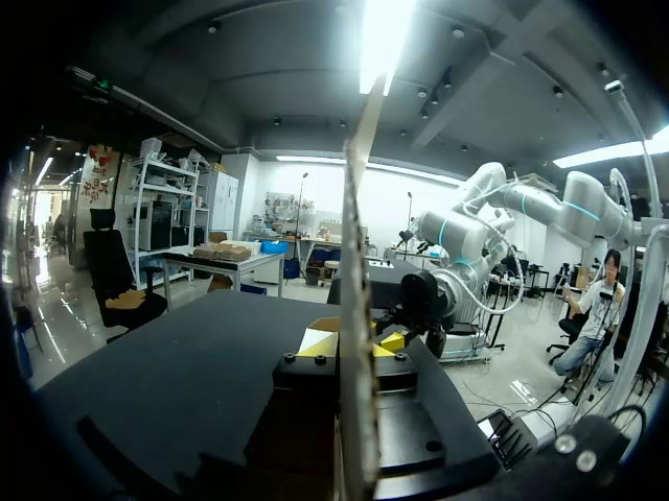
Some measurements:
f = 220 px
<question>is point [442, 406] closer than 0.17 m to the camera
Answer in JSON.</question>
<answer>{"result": false}</answer>
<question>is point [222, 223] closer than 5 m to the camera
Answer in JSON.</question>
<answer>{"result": true}</answer>
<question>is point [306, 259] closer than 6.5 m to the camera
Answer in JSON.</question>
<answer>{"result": true}</answer>
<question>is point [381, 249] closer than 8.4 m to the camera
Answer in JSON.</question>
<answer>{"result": true}</answer>
